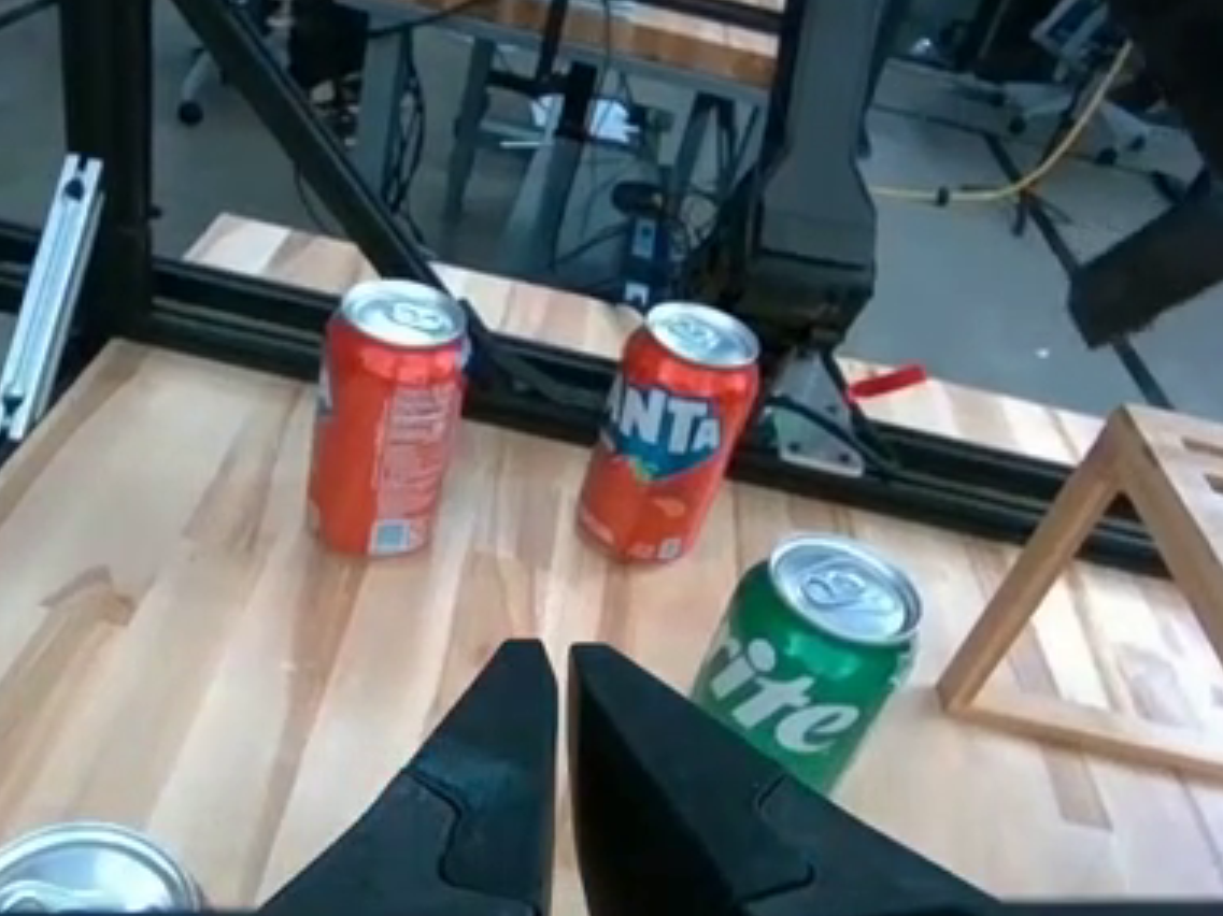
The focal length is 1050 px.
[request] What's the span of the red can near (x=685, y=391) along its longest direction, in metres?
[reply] 0.129 m.
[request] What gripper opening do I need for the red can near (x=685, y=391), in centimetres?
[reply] 5.9 cm.
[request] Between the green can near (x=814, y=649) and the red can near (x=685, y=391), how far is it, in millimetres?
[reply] 164 mm.
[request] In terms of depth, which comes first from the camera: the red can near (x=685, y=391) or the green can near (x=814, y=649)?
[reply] The green can.
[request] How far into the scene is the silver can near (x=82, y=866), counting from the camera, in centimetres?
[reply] 23.5 cm.
